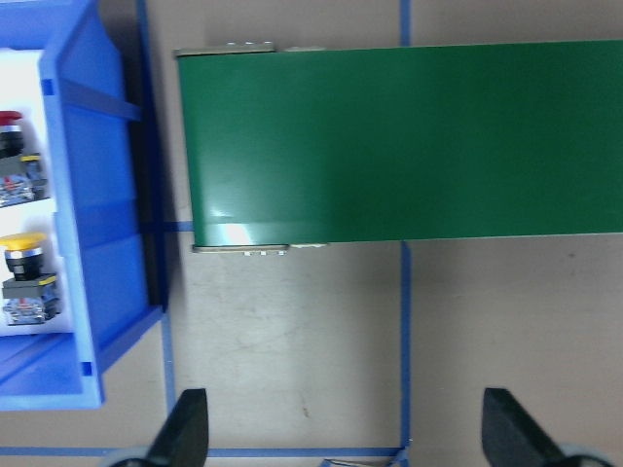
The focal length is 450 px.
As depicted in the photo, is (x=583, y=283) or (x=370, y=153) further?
(x=583, y=283)

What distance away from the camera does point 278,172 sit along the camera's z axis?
0.366 m

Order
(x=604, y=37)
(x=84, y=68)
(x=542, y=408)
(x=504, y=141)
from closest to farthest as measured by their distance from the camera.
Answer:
(x=84, y=68), (x=504, y=141), (x=604, y=37), (x=542, y=408)

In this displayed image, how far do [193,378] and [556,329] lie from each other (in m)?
0.370

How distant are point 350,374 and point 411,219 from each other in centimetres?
18.5

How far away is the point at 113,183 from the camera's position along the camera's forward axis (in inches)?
15.13

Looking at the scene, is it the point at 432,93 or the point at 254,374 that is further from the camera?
the point at 254,374

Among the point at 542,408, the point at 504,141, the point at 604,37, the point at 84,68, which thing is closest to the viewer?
the point at 84,68

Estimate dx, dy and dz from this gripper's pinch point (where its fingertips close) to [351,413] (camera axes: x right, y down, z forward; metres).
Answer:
(0.027, 0.126, 0.306)

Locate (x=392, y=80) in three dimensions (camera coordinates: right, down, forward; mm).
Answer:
(62, -121, 353)

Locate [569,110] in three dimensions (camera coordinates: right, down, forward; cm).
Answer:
(20.2, -9.9, 35.5)

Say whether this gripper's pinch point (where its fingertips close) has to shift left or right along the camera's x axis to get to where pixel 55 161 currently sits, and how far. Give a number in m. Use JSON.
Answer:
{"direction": "left", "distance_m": 0.181}

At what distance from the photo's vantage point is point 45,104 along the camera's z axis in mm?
289

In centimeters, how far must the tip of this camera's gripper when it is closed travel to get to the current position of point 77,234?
23.5

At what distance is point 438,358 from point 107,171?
35.6 cm

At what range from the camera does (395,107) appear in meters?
0.357

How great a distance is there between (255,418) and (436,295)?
0.740 feet

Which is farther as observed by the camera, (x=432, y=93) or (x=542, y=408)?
(x=542, y=408)

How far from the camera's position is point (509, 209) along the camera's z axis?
0.365m

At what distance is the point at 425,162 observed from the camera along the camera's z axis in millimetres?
363

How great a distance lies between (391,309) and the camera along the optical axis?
450 mm

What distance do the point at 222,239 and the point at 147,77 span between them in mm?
177

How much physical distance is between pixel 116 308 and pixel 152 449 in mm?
293

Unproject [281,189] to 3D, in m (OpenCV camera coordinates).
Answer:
(-0.026, -0.038, 0.367)

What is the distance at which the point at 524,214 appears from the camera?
36.5cm

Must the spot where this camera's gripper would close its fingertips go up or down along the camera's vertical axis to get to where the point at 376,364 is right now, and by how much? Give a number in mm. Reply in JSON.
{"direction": "down", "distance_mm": 74}

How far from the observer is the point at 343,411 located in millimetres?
466
